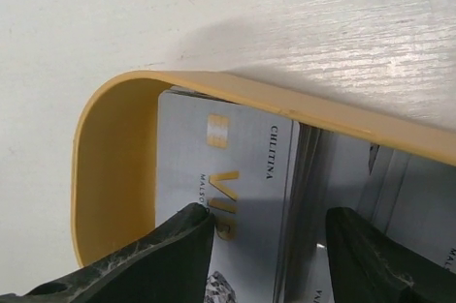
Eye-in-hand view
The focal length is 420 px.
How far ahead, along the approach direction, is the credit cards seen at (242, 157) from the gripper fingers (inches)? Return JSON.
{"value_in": 0.4}
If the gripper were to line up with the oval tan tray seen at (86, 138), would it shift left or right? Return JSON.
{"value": "left"}
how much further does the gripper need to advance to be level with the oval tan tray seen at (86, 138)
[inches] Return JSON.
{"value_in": 0.9}
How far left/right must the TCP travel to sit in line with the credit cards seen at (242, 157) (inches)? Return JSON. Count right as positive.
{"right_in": -0.3}
